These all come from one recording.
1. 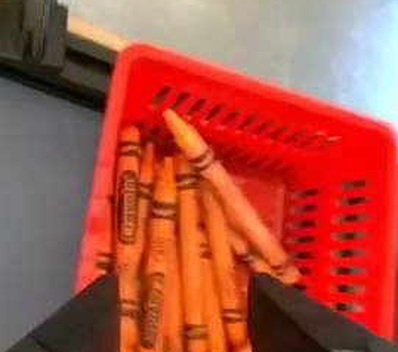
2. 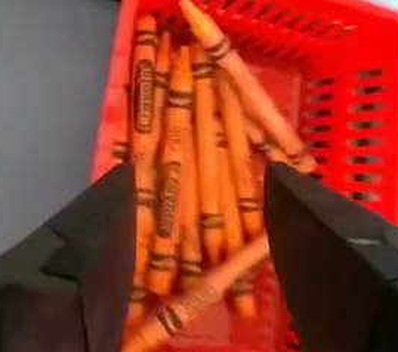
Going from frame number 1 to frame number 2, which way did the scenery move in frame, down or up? Up.
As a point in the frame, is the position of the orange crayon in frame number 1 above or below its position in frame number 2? Below.
